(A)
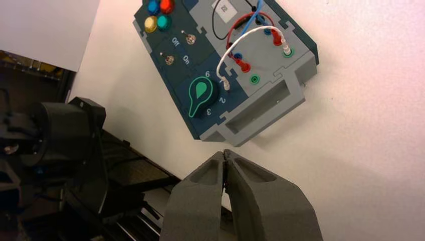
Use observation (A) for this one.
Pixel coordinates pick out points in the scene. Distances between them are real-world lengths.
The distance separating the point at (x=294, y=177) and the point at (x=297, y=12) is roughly eleven inches.
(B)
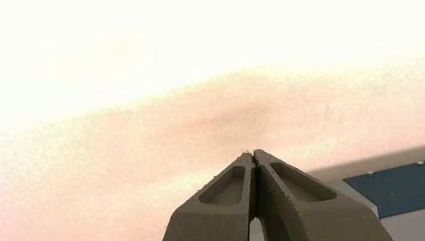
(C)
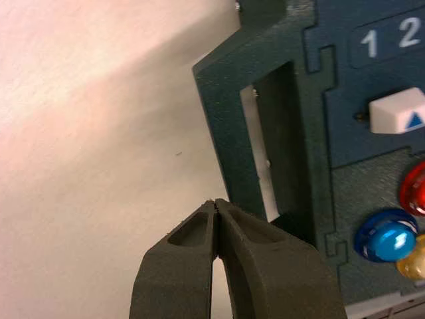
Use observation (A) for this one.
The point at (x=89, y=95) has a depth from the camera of twenty-five inches.
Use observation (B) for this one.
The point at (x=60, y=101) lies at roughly thirteen inches from the camera.
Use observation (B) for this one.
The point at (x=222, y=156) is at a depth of thirteen inches.
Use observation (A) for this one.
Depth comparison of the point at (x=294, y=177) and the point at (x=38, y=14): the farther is the point at (x=38, y=14).
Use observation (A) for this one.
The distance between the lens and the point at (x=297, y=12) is fourteen inches.
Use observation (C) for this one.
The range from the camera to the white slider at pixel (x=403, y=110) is five inches.
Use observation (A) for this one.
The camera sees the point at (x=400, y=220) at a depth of eleven inches.
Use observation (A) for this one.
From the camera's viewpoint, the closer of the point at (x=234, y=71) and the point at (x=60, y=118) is the point at (x=234, y=71).
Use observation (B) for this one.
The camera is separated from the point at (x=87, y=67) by thirteen inches.
